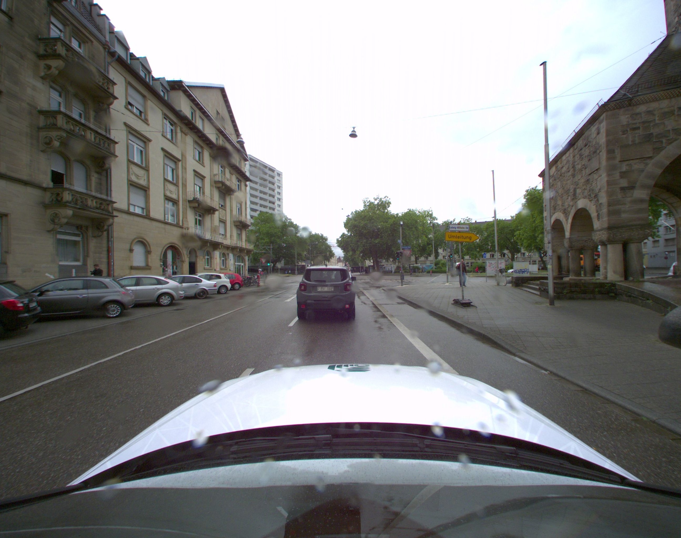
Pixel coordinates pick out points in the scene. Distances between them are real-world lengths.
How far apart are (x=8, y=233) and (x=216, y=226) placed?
717 inches

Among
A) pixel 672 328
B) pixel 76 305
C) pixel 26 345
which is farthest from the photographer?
pixel 76 305

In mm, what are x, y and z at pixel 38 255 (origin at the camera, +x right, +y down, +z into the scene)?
(-14654, -560, 12178)

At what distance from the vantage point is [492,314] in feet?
24.1

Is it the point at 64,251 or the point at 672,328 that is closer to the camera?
the point at 672,328

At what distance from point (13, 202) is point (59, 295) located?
22.5 feet

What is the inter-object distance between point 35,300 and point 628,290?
688 inches

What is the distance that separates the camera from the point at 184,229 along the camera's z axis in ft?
77.3

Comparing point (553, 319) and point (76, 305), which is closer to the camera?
point (553, 319)

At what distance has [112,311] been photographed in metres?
9.41

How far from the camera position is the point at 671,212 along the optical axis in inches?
514

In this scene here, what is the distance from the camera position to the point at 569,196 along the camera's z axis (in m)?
11.8

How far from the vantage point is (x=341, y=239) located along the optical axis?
69.6m

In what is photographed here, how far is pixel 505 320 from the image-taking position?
6.51 metres

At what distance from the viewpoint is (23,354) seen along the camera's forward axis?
17.5 ft

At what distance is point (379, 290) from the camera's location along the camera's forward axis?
18505 millimetres

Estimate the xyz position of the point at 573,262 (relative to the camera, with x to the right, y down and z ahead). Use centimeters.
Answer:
(1063, -25, 1186)

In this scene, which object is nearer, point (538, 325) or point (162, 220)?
point (538, 325)

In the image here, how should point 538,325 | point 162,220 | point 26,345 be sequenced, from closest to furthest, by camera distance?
point 538,325, point 26,345, point 162,220

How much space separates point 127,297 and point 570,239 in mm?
19003

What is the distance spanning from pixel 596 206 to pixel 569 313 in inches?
214

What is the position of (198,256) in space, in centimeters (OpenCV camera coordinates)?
(-1480, -109, 2571)

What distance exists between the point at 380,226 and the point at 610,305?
5532cm
